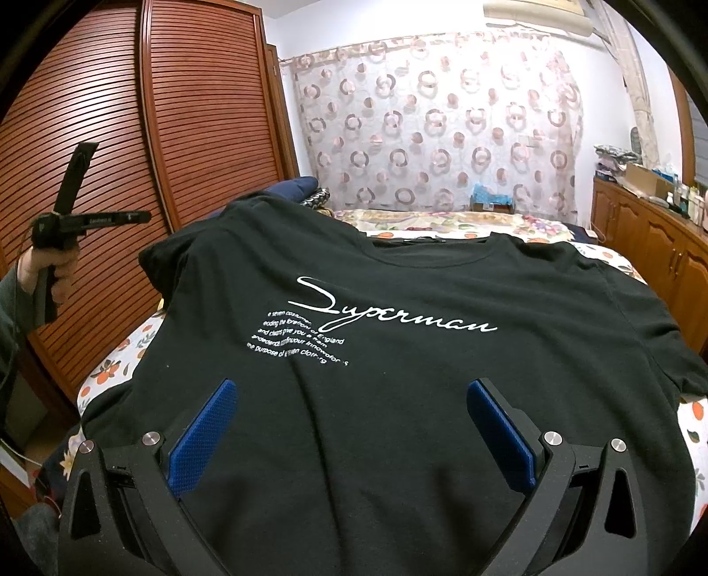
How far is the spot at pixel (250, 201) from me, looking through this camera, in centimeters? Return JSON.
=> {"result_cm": 40.9}
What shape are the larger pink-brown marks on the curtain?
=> Round rings
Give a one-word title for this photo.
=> Laundry
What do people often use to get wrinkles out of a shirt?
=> An iron
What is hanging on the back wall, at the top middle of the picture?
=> It is a pale curtain with a pattern of rings and dots.
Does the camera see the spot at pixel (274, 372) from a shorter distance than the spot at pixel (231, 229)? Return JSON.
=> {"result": true}
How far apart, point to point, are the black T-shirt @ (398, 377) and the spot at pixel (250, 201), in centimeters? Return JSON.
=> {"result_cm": 36.3}
